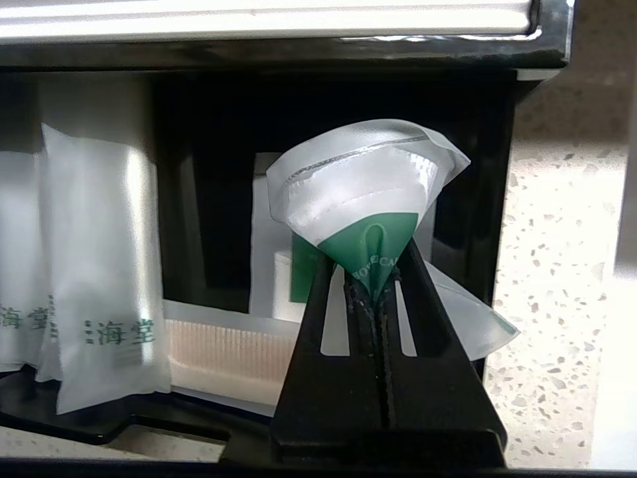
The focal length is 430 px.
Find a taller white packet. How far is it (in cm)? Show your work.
Pixel: (103, 181)
Opposite edges: (50, 244), (158, 238)
Apparent span = sqrt((158 - 50)^2 + (244 - 238)^2) = 108 px
Physical span ≈ 4.1 cm
Depth = focal length * physical span / apparent span = 430 * 4.1 / 108 = 16.3 cm
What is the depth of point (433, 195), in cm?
12.0
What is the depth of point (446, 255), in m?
0.150
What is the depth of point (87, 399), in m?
0.157
